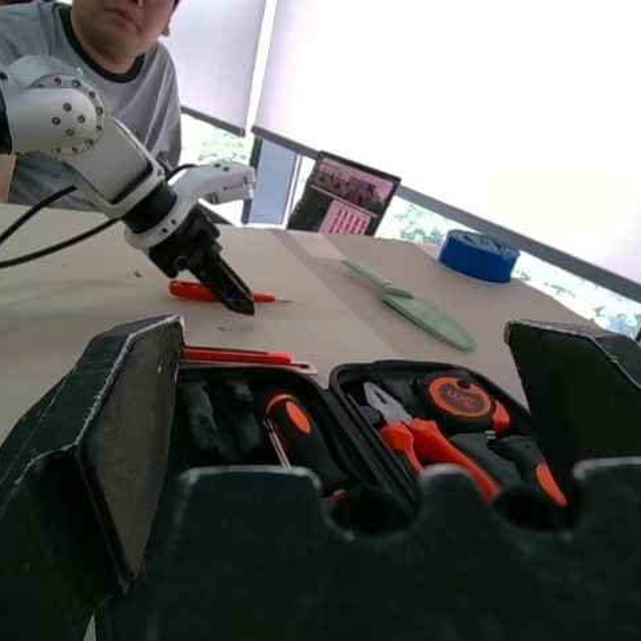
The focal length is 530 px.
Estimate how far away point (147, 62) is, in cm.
99.2
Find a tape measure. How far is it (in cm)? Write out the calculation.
Position in the image: (473, 254)
Edges: (445, 243), (514, 269)
Apparent size = sqrt((514 - 445)^2 + (269 - 243)^2) = 74 px
Real size: about 10.8 cm
Distance = focal length * real size / apparent size = 530 * 10.8 / 74 = 77.4 cm
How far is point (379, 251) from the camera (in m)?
0.803
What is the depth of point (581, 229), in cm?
96.4
